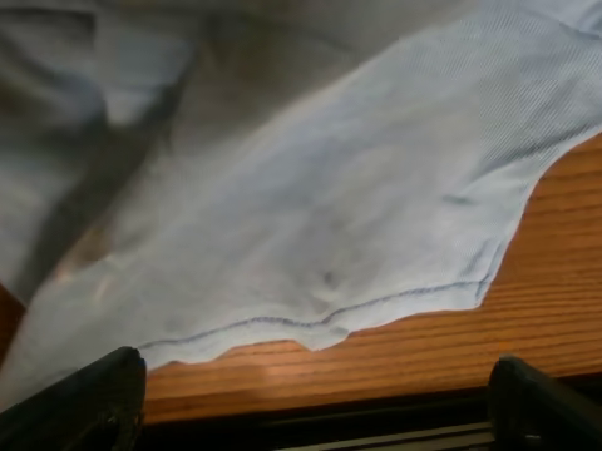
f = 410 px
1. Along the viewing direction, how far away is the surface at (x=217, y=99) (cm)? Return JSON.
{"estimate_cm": 10.3}
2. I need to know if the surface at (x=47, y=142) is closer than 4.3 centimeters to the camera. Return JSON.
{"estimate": false}
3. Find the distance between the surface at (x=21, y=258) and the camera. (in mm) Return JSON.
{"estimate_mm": 126}
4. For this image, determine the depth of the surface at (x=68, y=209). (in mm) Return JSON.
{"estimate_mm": 118}
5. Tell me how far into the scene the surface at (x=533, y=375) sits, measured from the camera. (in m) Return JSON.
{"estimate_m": 0.078}
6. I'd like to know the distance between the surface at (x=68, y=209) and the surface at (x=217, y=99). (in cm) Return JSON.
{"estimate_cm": 5.5}
